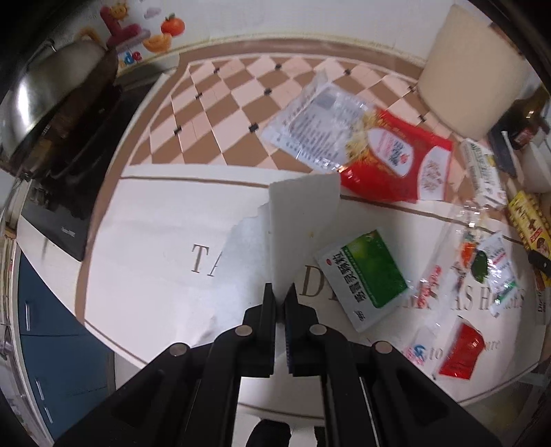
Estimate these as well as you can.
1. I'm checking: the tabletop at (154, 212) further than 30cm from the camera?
no
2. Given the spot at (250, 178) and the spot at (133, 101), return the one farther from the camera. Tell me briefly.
Probably the spot at (133, 101).
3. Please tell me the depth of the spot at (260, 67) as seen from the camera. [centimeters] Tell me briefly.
I'd estimate 30.1cm.
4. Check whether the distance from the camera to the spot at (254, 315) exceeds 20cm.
no
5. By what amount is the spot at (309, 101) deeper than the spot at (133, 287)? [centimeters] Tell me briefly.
Approximately 5.1cm.
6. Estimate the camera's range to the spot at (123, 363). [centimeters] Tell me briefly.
About 18.0cm.
